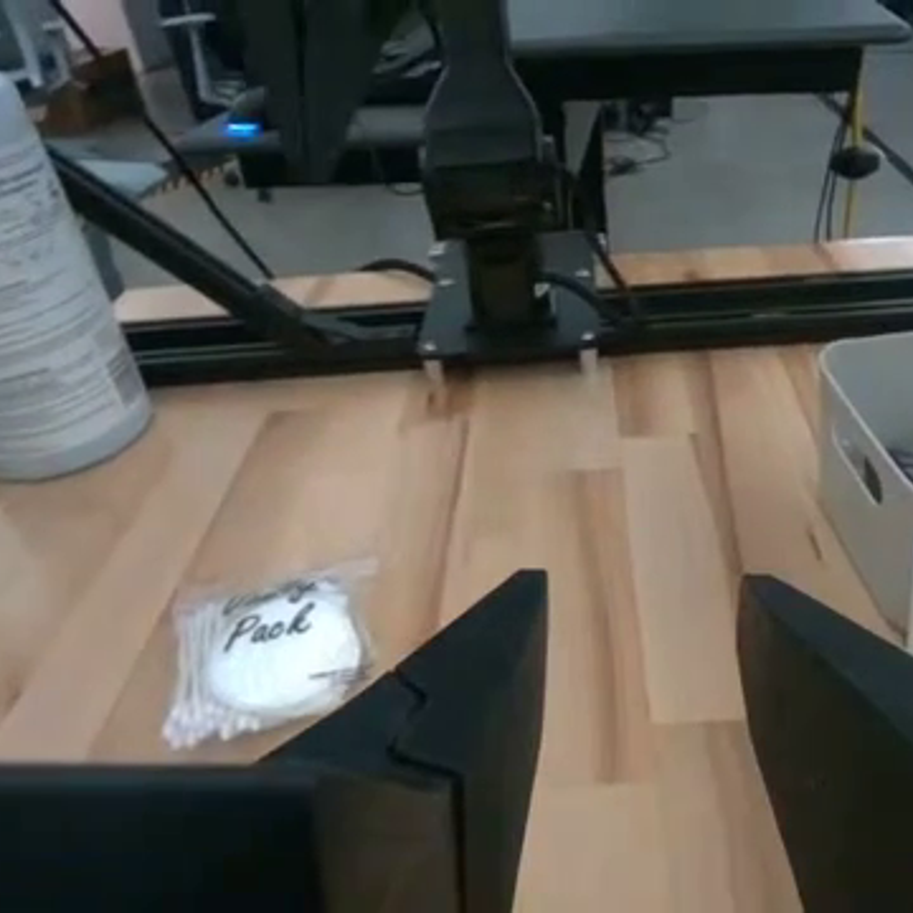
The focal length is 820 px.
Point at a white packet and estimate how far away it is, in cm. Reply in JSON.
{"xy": [275, 655], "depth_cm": 34.0}
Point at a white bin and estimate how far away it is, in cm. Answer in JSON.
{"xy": [911, 384], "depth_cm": 41.6}
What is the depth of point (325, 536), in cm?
43.8
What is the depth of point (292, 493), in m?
0.472
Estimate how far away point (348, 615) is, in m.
0.362
